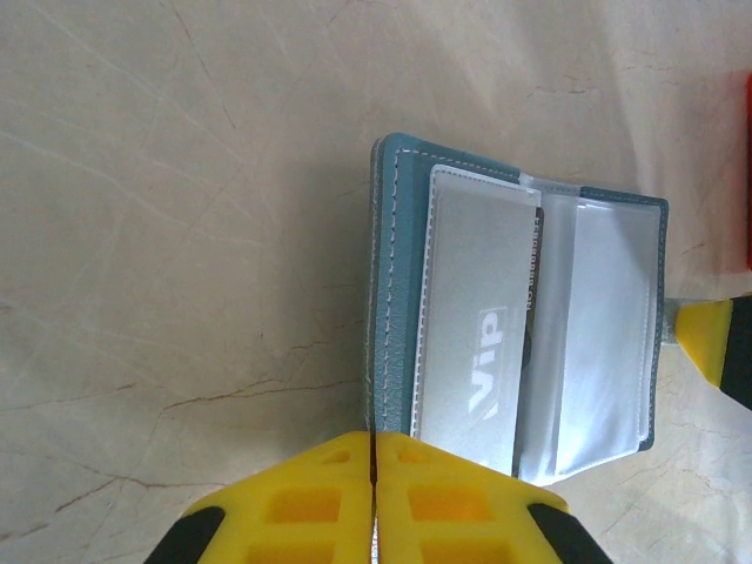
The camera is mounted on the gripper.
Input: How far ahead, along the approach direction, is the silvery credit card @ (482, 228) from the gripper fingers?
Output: 3.8 centimetres.
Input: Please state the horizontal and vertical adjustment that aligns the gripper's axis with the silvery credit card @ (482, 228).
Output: Right 2.7 centimetres and up 3.5 centimetres.
